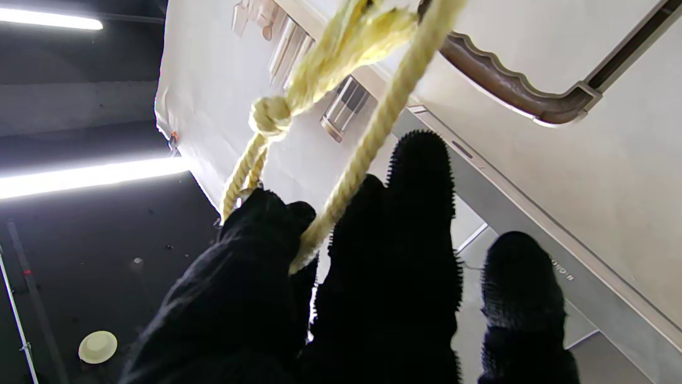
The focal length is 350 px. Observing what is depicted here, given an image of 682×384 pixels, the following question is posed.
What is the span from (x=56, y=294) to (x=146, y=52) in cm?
196.1

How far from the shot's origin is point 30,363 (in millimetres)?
1482

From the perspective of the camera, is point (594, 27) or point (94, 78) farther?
point (94, 78)

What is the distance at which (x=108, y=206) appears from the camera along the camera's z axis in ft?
7.16

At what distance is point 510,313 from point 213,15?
0.84m

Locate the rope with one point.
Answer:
(384, 115)

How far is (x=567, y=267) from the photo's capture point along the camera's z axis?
0.38 m

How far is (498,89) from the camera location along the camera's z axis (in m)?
0.21

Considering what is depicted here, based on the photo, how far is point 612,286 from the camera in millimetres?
356

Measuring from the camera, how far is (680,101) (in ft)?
1.02

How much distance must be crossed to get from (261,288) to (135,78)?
311.5 cm

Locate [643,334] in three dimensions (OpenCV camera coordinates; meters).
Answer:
(0.299, 0.141, 0.342)

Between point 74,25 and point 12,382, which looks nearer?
point 12,382

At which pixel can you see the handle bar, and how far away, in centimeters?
(508, 87), 20.7 centimeters

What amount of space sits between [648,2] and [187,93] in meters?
0.87

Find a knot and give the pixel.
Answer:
[270,116]

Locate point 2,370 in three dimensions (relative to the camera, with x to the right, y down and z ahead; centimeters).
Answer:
(-149.0, 78.2, 142.1)

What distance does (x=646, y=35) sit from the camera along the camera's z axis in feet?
0.57

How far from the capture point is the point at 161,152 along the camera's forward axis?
2.48m

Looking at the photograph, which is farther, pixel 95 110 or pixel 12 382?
pixel 95 110
